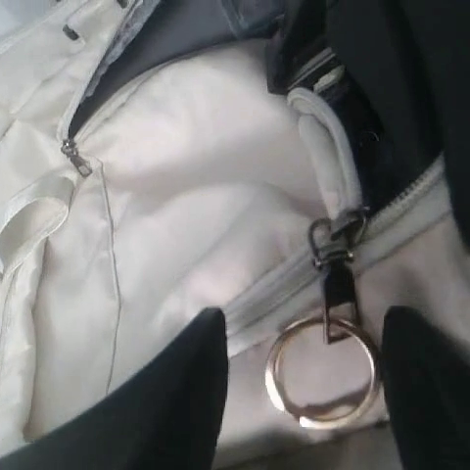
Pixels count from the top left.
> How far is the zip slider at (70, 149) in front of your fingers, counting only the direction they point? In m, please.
0.277m.
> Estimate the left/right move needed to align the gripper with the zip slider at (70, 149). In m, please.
0.182m left.
